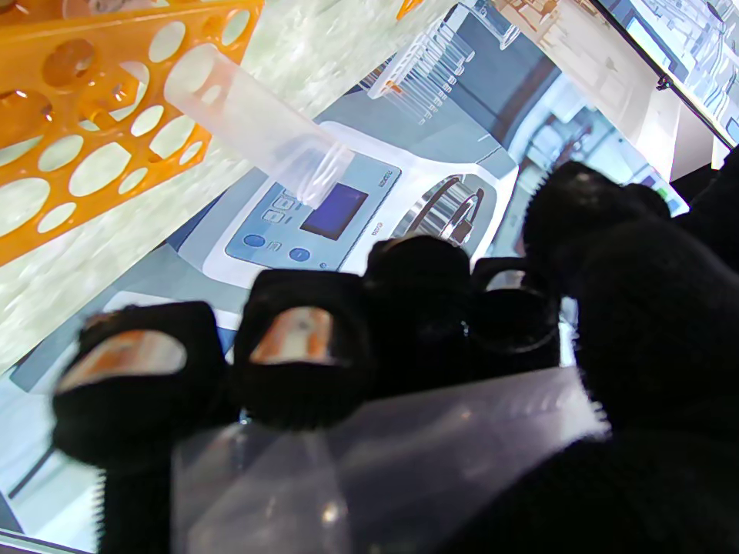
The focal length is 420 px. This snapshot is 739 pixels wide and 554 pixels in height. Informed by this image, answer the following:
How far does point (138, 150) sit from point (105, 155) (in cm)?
1.7

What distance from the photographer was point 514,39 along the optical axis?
113.2 centimetres

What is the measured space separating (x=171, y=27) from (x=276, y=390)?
0.452 feet

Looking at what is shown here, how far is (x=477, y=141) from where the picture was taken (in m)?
1.028

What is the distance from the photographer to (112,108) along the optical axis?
0.150 meters

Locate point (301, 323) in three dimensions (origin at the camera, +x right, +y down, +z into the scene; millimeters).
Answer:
(-11, 8, 71)

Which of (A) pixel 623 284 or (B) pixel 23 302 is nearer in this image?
(A) pixel 623 284

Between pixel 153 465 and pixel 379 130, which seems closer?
pixel 153 465

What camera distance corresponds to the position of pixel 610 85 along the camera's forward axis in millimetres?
2368

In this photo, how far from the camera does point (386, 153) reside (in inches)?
34.09

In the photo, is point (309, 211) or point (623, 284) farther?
point (309, 211)

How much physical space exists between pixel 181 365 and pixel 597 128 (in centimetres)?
138.1

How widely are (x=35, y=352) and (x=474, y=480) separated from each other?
0.578 metres

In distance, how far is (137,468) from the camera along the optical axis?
64mm

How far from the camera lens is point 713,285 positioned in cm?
5.4

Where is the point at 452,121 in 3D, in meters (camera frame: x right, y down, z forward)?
(0.206, -0.384, 1.029)

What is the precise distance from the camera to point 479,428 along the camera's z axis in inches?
2.94

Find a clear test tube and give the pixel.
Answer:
(258, 125)
